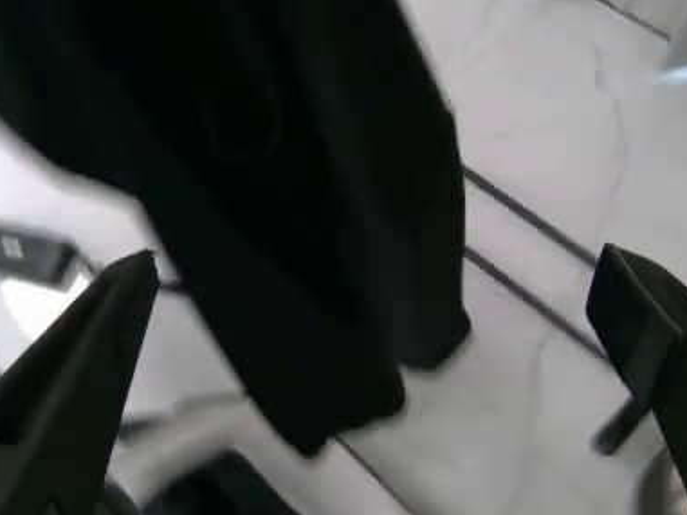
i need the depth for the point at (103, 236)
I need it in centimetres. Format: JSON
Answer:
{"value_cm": 121.2}
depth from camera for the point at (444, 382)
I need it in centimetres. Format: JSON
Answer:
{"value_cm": 104.9}
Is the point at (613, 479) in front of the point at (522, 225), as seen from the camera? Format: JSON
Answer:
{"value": true}
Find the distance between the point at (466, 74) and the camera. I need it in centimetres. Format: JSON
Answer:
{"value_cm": 137.2}
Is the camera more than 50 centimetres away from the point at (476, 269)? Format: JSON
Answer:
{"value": true}
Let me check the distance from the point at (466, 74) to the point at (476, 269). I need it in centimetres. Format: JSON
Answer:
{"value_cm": 50.1}
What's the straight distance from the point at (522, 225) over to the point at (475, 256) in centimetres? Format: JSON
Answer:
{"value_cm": 11.8}
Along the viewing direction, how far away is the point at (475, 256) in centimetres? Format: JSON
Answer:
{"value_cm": 115.9}
